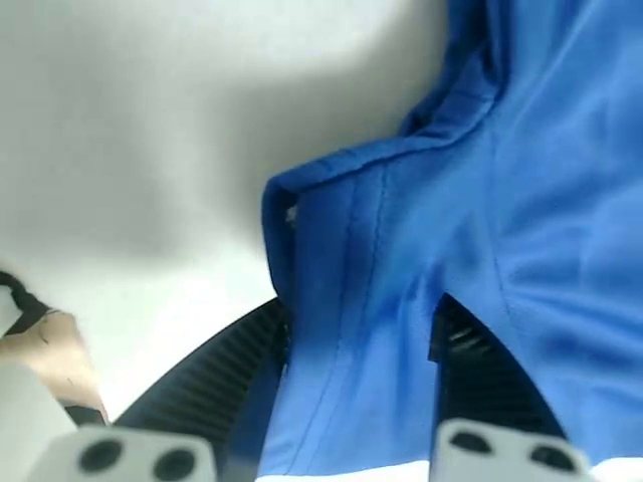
[request] Would you say the point at x=563, y=448 or the point at x=53, y=268 is farther from the camera?
[reply] the point at x=53, y=268
[request] Next, the distance between the point at x=256, y=22 and the point at x=379, y=156.
[reply] about 4.2 centimeters
[request] Depth reading at the point at x=611, y=52?
[reply] about 11.2 centimeters
[request] quick q: the point at x=17, y=163 under 5.1 centimeters from the cam? Yes or no?
[reply] no
[request] Which has the larger depth value, the point at x=87, y=401 or the point at x=379, y=156?
[reply] the point at x=87, y=401
[request] Find out if the point at x=256, y=22 is farther than 20 centimeters from the camera
Yes or no?
[reply] no
